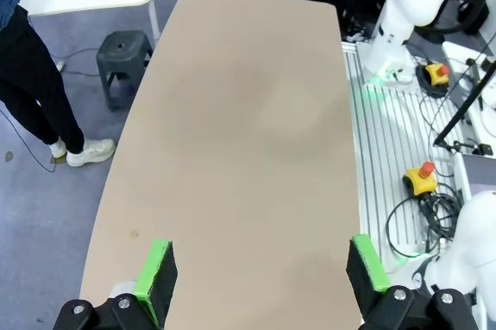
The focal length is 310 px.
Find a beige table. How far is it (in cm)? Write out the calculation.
Position in the image: (246, 138)
Opposite edges: (107, 177), (355, 175)
Size in pixels = √((355 − 107)² + (177 − 175)²) = 248 px
Actual size ≈ 60.1 cm
Distance = focal length × actual size ÷ size in pixels = 310 × 60.1 ÷ 248 = 75.1 cm
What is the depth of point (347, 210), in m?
0.69
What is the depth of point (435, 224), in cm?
79.6
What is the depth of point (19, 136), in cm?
162.4
